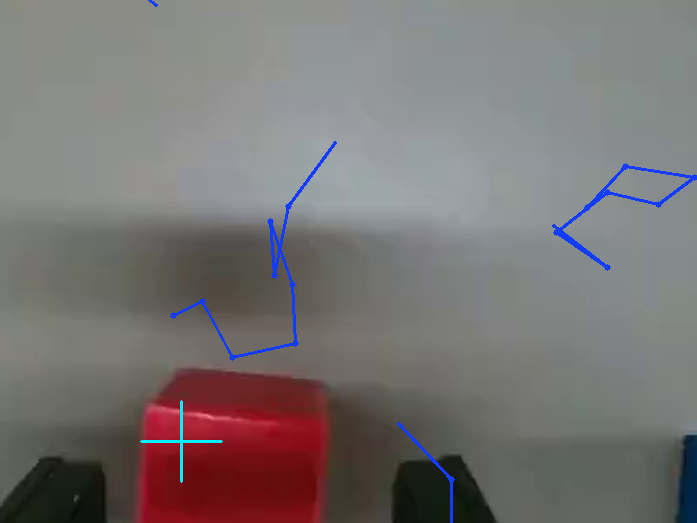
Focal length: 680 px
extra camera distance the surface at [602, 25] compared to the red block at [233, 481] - 5.9 cm
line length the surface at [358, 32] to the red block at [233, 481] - 14.3 cm
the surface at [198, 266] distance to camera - 22.1 cm
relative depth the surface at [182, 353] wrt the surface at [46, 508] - 10.9 cm
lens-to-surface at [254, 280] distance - 22.3 cm
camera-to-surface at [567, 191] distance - 22.9 cm
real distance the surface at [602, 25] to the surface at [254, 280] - 14.1 cm
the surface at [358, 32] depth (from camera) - 22.1 cm
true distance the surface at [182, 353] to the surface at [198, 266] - 2.9 cm
